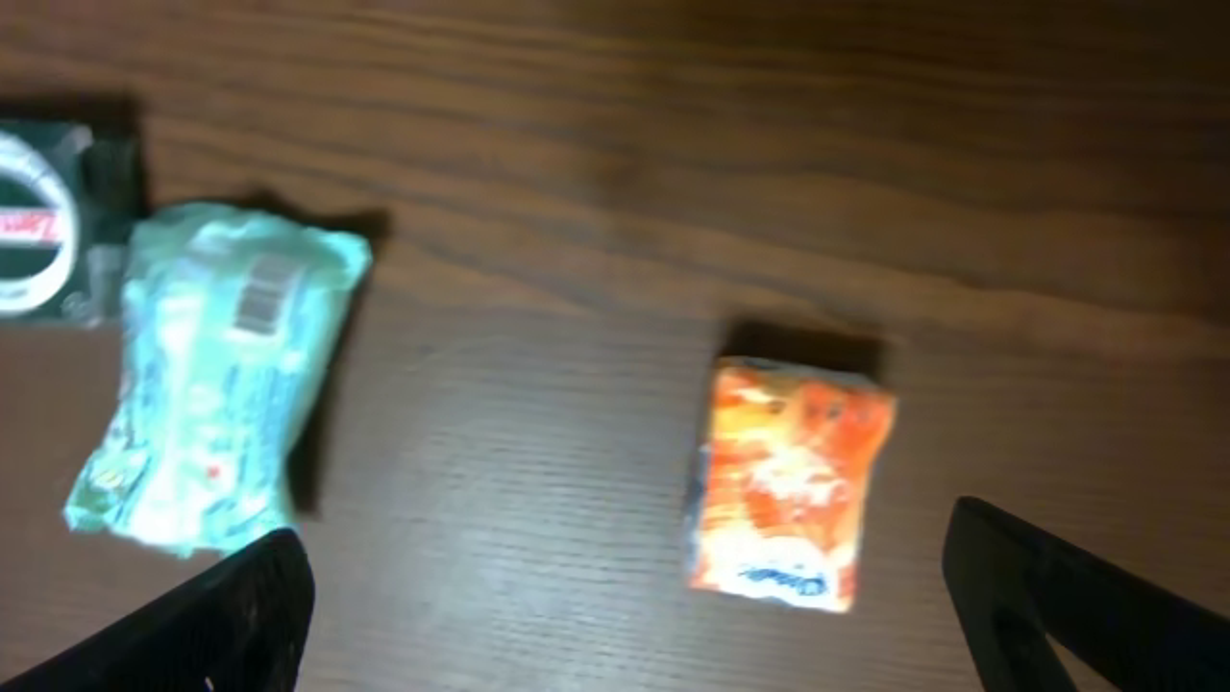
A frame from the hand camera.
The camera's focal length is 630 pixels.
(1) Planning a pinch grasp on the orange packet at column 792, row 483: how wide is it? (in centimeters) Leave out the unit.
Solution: 5.0
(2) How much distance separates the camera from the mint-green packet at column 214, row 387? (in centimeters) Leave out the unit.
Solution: 19.0
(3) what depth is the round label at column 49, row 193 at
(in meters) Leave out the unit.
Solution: 0.189
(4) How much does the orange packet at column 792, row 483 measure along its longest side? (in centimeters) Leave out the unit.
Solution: 7.2
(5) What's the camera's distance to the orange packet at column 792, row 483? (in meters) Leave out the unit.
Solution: 0.186
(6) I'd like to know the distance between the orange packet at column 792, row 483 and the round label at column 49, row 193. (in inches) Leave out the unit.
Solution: 9.6
